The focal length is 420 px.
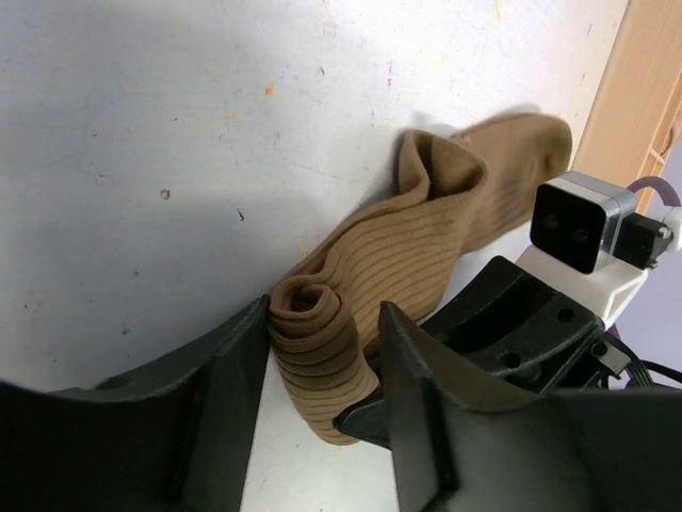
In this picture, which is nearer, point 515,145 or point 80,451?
point 80,451

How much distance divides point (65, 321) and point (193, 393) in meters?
0.052

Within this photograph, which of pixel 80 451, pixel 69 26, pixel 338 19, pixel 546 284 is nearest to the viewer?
pixel 80 451

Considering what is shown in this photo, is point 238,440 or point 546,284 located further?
point 546,284

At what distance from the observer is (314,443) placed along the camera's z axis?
0.699 ft

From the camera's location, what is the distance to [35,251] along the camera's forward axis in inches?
3.67

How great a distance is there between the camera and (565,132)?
27.4cm

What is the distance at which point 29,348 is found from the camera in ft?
0.325

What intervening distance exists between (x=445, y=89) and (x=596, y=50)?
22.0 cm

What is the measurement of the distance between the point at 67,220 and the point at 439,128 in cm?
15.9

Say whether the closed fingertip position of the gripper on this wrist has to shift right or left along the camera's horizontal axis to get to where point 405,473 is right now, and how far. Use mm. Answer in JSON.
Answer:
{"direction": "right", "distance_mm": 20}

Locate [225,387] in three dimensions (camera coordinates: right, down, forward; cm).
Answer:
(-2.6, 2.9, 9.3)

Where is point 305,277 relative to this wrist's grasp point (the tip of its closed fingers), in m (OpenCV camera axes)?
(-0.006, -0.011, 0.002)

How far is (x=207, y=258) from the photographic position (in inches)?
5.01

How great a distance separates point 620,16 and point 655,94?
0.070 metres

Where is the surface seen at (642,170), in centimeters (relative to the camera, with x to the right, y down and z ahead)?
(26.0, -7.6, 35.4)

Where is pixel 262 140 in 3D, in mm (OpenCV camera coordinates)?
(-23, -36, 127)

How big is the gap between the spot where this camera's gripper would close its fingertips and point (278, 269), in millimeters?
21

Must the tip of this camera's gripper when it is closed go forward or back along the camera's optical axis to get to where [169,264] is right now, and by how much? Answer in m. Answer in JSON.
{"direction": "back", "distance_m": 0.030}

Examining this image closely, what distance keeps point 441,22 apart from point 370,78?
4.8cm

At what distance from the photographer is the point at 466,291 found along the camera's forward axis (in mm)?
213

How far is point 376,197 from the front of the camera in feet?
0.589

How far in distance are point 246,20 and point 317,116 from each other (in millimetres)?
37

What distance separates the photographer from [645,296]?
56.6cm

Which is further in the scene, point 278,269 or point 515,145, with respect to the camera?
point 515,145

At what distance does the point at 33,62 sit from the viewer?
0.082 metres

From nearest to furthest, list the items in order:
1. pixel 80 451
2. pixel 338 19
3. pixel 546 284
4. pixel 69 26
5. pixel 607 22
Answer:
1. pixel 80 451
2. pixel 69 26
3. pixel 338 19
4. pixel 546 284
5. pixel 607 22
